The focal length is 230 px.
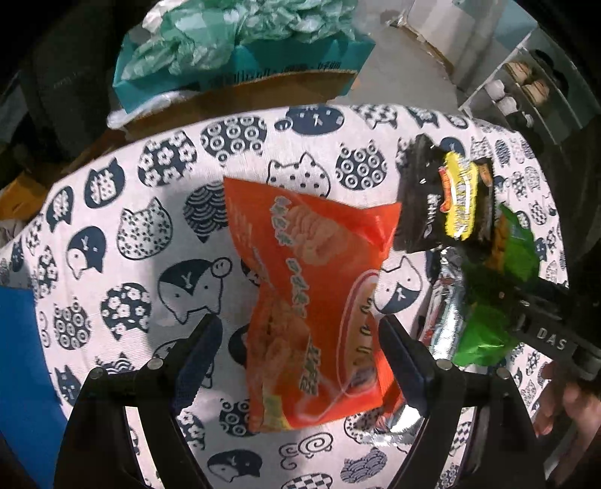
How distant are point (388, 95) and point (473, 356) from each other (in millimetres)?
895

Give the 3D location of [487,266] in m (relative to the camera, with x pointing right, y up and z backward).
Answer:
(0.147, -0.011, -0.135)

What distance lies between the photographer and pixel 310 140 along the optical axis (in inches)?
5.34

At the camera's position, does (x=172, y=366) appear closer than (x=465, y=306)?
Yes

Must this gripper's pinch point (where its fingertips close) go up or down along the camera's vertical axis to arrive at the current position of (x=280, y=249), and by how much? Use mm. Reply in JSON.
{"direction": "up", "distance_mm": 36}

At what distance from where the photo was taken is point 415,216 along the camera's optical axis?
0.446 ft

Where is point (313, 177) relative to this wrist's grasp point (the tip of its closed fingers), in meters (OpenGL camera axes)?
(0.009, 0.083, -0.010)

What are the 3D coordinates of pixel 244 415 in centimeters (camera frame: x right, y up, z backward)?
(-3.4, -10.2, -11.6)

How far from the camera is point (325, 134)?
0.14 meters

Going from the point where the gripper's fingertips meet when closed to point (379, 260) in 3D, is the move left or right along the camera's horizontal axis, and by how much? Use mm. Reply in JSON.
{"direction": "right", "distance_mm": 35}

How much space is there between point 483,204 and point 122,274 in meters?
0.26

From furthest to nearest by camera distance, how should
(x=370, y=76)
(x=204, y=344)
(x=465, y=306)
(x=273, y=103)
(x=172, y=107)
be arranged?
1. (x=370, y=76)
2. (x=273, y=103)
3. (x=172, y=107)
4. (x=465, y=306)
5. (x=204, y=344)

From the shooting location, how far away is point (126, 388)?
0.179 ft

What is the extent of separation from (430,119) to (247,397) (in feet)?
0.84

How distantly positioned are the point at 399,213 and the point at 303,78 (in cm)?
25.8

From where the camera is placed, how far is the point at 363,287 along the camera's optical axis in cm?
8.7

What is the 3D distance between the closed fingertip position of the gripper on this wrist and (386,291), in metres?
0.06

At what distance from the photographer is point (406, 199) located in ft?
0.47

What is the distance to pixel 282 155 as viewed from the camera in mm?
134

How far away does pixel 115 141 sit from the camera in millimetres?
203

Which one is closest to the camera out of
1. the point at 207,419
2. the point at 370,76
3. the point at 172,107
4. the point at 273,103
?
the point at 207,419

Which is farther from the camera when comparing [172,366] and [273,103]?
[273,103]

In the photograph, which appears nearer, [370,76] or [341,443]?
[341,443]

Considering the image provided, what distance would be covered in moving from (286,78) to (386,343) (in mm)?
307

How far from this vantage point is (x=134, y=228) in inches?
4.58

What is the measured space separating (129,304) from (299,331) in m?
0.11

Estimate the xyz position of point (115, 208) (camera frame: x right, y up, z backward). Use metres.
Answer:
(-0.118, 0.029, -0.112)
